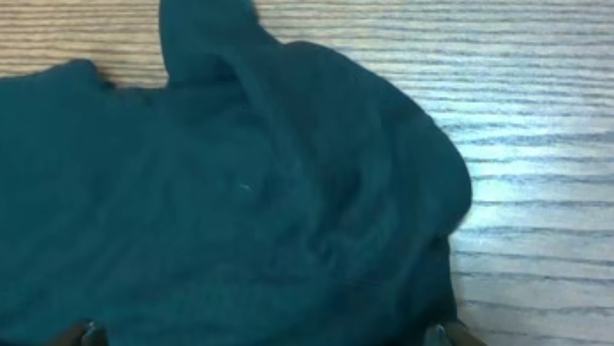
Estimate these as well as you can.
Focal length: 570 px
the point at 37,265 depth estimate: 278 millimeters
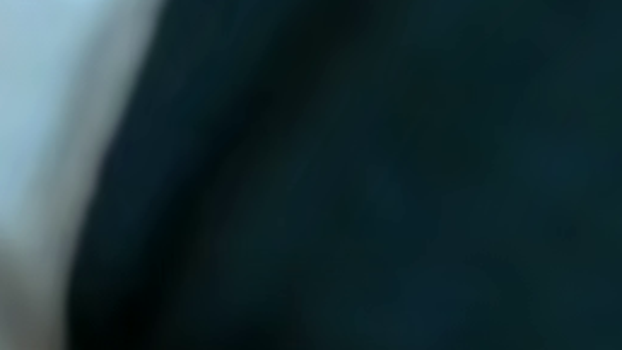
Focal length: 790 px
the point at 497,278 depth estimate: 128 millimeters
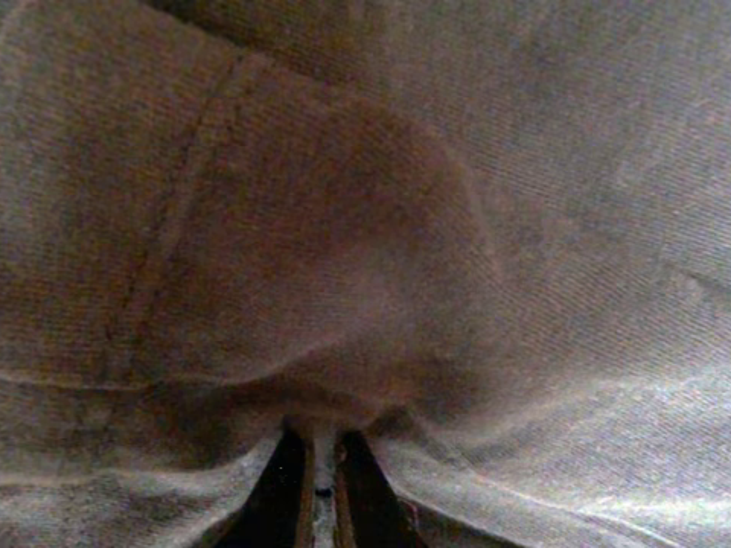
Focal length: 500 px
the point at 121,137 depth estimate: 64 millimeters
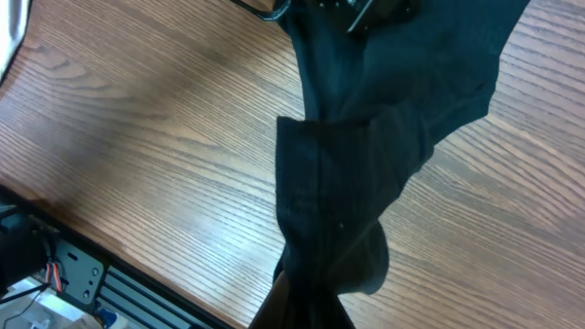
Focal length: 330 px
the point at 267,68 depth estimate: 357 millimeters
